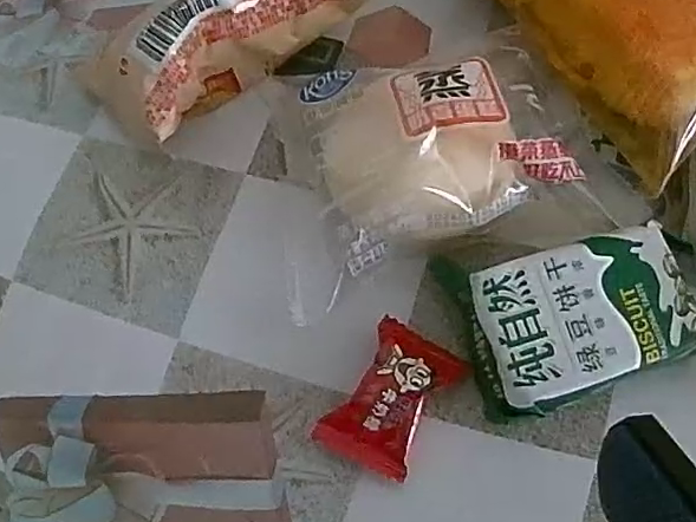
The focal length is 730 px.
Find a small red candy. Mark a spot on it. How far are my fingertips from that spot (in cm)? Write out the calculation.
Where the fingertips would meet: pixel (286, 402), depth ≈ 13.1 cm
Small red candy: pixel (372, 426), depth ≈ 19.0 cm
Ahead = object depth - fingertip depth = 19.0 - 13.1 = 5.9 cm
Right of the fingertips ≈ 2.3 cm
Down from the fingertips ≈ 2.3 cm
Straight-line distance = sqrt(ahead^2 + right^2 + down^2) = sqrt(5.9^2 + 2.3^2 + 2.3^2) = 6.7 cm
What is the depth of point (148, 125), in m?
0.225
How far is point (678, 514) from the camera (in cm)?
7.7
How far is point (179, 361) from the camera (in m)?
0.217
